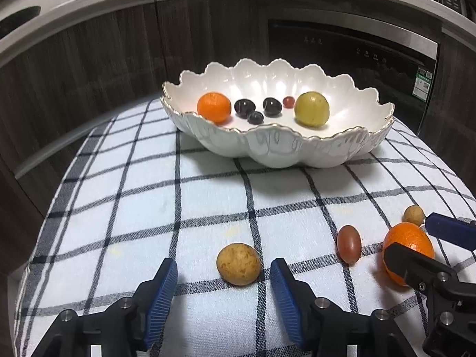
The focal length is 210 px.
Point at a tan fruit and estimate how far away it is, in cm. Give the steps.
Location: (238, 264)
Endpoints: (229, 244), (248, 284)
Size in the image = sqrt((248 - 229)^2 + (284 - 244)^2) = 44 px
Real size: about 2.7 cm
Distance = focal length * real size / size in the image = 210 * 2.7 / 44 = 12.9 cm
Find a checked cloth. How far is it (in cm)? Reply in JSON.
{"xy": [211, 200], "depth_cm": 18.1}
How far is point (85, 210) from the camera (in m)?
0.181
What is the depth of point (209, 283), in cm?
13.1
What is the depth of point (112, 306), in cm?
7.2
